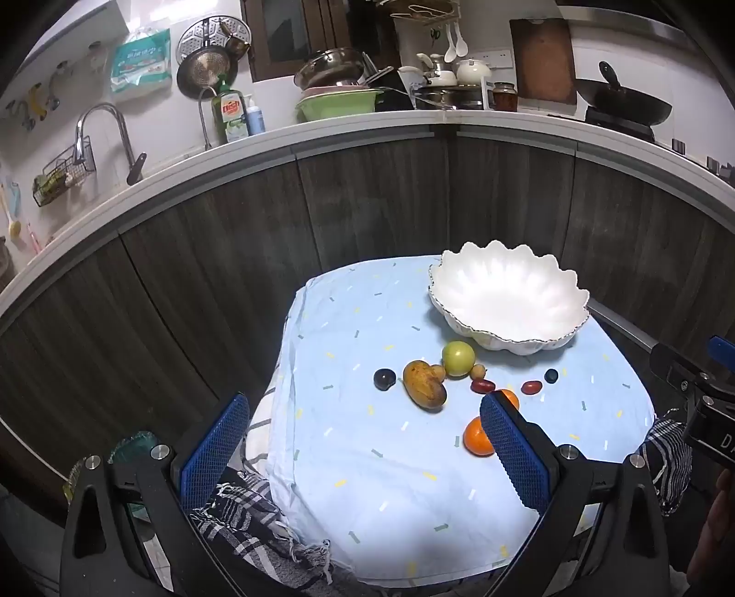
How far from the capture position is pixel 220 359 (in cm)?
64.9

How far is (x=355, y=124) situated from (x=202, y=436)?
63.8 cm

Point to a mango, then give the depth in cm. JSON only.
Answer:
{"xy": [425, 385], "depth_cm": 32.5}

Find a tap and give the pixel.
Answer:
[127,143]

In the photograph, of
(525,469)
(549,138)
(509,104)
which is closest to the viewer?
(525,469)

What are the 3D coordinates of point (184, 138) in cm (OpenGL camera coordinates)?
(-62.4, 60.1, -69.6)

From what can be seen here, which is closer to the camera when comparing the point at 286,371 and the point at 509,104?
the point at 286,371

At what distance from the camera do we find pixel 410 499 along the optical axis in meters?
0.250

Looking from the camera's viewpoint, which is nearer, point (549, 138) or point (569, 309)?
point (569, 309)

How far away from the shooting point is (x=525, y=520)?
0.199 meters

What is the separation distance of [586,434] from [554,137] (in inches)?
22.39

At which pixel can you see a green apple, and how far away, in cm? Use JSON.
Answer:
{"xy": [458, 359], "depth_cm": 35.7}

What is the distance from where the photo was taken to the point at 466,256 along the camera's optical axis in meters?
0.524

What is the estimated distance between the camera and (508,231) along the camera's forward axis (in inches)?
26.01

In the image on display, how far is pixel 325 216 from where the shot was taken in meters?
0.624

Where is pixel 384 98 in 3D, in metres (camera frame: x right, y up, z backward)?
(0.086, 0.916, -0.955)

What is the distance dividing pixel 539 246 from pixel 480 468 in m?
0.565

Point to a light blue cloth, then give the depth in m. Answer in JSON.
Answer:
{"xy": [368, 482], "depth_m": 0.273}

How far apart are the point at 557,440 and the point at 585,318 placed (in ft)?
0.602

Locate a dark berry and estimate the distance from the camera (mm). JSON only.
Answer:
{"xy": [550, 375], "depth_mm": 329}

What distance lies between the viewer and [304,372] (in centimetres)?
41.4

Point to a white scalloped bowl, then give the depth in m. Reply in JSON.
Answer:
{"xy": [508, 301], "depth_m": 0.481}

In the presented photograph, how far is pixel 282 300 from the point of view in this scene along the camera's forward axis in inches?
26.38
